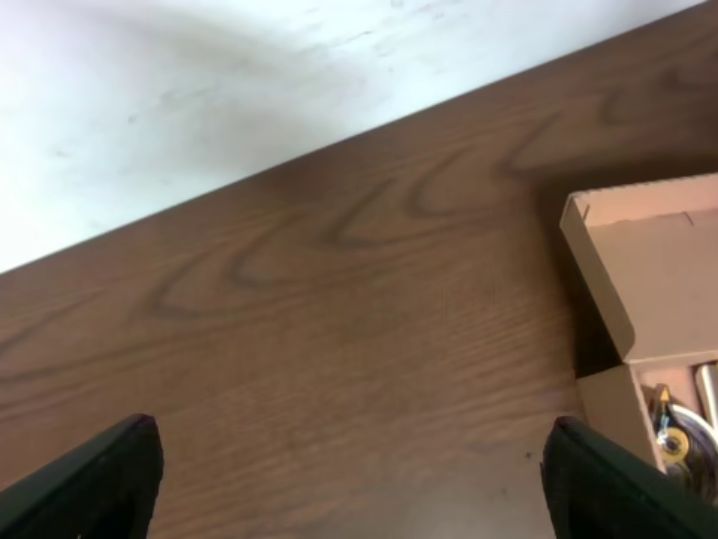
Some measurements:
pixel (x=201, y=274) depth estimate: 0.50 meters
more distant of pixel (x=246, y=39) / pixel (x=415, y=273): pixel (x=415, y=273)
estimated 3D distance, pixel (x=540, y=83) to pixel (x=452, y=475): 0.44 meters
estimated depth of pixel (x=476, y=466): 0.43 meters
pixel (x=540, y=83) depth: 0.56 meters
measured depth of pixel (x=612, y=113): 0.55 meters
